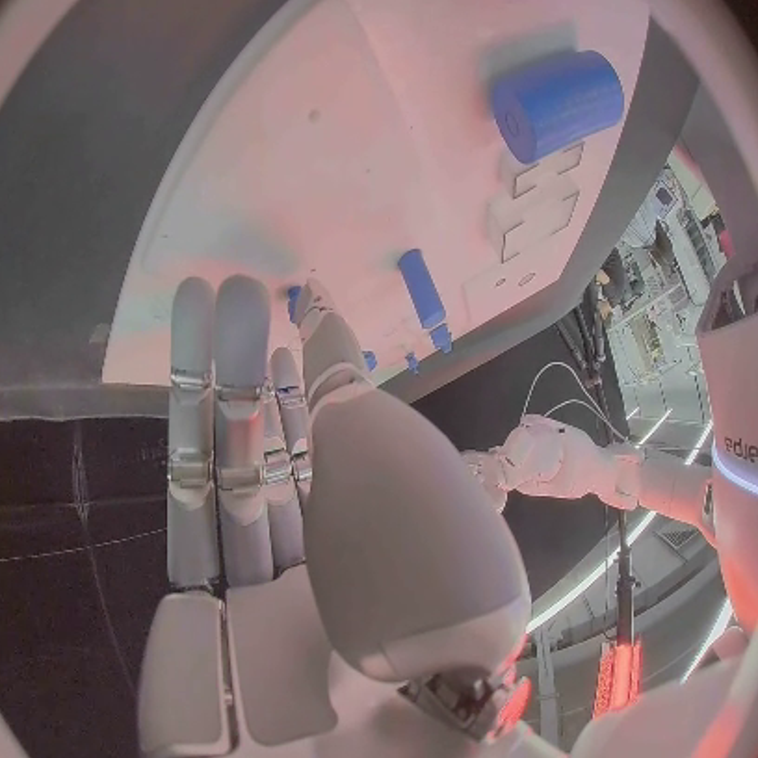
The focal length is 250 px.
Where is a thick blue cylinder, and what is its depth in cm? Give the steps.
Position in the image: (430, 311)
Opposite edges: (407, 251), (436, 326)
Size in the image = √((436 − 407)² + (326 − 251)²) = 80 px
Real size ≈ 4.3 cm
Distance from the camera = focal length × real size / size in the image = 250 × 4.3 / 80 = 13.4 cm
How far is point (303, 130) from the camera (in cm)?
7.2
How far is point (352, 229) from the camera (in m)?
0.125
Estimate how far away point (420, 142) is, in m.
0.089
